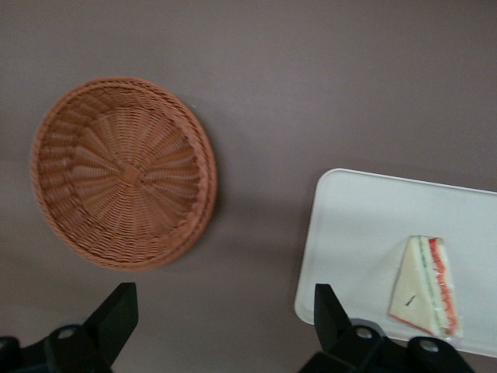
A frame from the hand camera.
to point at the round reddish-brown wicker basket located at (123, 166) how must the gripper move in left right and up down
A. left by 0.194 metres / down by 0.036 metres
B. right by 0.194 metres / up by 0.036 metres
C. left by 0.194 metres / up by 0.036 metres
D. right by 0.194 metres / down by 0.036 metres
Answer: C.
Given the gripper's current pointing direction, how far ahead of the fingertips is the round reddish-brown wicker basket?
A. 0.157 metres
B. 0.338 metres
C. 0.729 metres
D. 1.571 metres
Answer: B.
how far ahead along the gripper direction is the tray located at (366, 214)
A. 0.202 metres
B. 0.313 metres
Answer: B.
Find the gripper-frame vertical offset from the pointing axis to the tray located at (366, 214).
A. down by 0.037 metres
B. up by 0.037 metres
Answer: A.
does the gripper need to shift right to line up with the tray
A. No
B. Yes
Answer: B.
